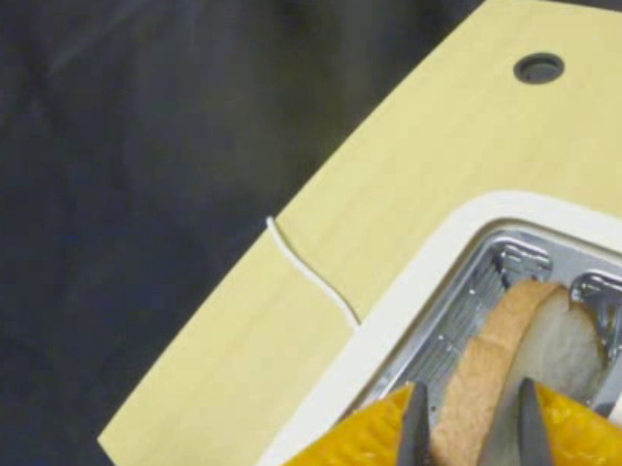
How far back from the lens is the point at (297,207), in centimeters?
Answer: I'd estimate 46.6 centimeters.
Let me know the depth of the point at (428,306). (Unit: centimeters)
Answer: About 18.3 centimeters from the camera.
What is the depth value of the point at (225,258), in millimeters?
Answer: Somewhere near 693 millimeters.
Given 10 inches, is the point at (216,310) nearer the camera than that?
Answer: no
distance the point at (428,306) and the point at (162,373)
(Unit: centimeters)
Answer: About 32.1 centimeters apart.
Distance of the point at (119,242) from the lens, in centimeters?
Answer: I'd say 60.6 centimeters.
